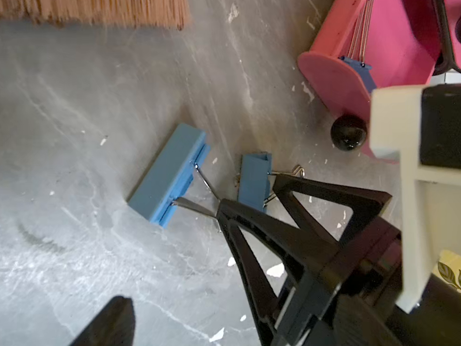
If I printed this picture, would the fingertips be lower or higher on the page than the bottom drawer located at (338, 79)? In the picture, the fingertips appear lower than the bottom drawer located at (338, 79).
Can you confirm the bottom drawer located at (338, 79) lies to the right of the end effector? yes
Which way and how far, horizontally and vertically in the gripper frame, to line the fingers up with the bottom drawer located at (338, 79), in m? Shift 0.079 metres to the right and 0.021 metres up.
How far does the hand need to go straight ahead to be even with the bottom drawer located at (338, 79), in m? 0.159 metres from the fingertips.
